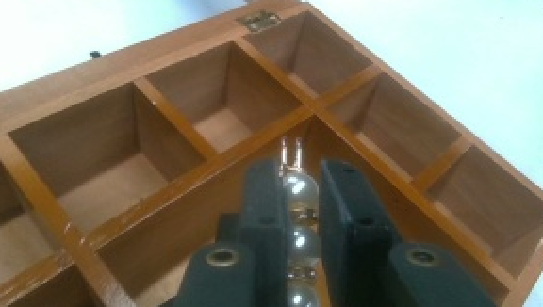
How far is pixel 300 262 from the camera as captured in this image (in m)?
0.088

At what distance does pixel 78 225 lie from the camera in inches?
7.66

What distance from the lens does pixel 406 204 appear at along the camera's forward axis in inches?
7.61

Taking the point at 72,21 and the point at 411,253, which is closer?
the point at 411,253

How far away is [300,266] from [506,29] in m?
0.428

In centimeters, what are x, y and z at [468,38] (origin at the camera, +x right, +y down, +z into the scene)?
(18.3, -10.7, 38.9)

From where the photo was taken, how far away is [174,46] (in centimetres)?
21.5

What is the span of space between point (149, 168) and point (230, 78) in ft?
0.232

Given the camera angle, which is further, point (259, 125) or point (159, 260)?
point (259, 125)

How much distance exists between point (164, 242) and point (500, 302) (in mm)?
145

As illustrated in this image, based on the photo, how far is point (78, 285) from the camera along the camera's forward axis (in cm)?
14.7

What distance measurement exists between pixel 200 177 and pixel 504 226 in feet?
0.572

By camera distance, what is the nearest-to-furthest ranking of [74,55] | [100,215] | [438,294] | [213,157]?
[438,294] < [213,157] < [100,215] < [74,55]

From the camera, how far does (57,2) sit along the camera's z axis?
0.279 metres

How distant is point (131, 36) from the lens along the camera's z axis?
10.96 inches

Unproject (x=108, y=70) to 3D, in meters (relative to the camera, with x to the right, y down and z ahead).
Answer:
(-0.078, -0.039, 0.194)

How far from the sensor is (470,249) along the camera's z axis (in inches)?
7.14

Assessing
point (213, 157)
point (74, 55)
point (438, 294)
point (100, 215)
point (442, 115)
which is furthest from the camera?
point (74, 55)

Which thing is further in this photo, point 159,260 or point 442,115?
point 442,115

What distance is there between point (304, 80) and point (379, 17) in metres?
0.130

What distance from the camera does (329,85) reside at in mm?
277

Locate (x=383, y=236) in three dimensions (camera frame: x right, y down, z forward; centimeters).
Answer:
(2.1, 1.5, 7.6)

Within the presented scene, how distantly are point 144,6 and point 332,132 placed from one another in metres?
0.183
